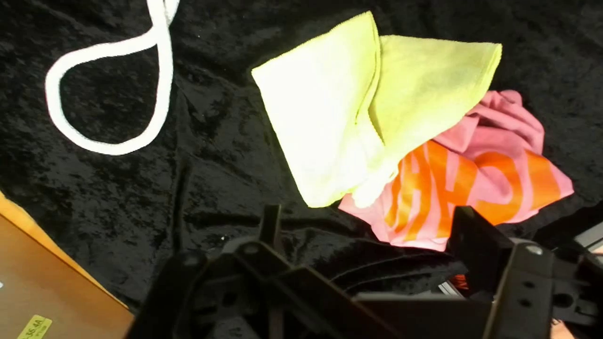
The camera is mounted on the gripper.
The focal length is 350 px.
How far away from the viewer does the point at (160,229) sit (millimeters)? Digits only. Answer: 492
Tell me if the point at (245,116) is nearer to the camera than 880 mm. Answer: yep
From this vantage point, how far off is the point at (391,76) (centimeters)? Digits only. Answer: 28.9
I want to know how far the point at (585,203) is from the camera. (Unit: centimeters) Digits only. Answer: 34.1
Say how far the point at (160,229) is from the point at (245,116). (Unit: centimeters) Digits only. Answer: 22.6
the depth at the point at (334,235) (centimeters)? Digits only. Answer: 42.4
